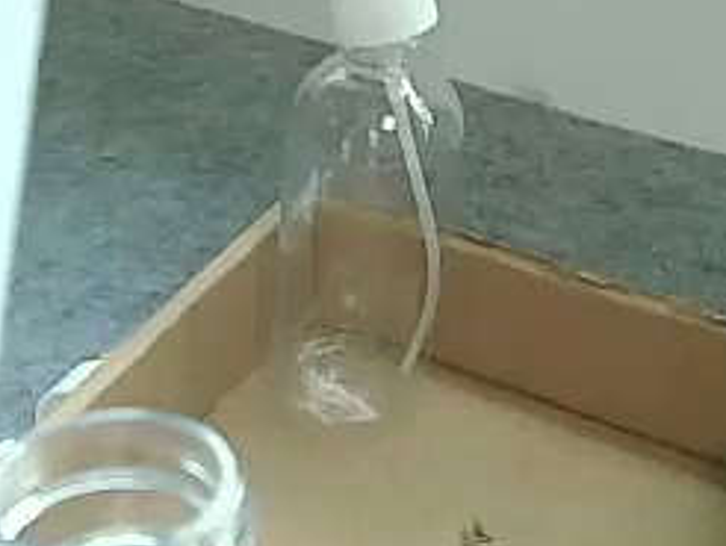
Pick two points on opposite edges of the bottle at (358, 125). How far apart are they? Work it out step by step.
Real size ≈ 4.0 cm
Edges: (290, 119), (461, 135)
Size in pixels = sqrt((461 - 290)^2 + (135 - 119)^2) = 172 px
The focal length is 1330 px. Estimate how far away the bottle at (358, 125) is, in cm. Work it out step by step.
Distance = focal length * real size / size in pixels = 1330 * 4.0 / 172 = 30.9 cm
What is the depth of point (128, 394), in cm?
30.6
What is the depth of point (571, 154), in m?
0.461
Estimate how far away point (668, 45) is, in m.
0.453
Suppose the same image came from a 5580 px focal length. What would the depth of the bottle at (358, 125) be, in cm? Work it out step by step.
Distance = focal length * real size / size in pixels = 5580 * 4.0 / 172 = 129.8 cm
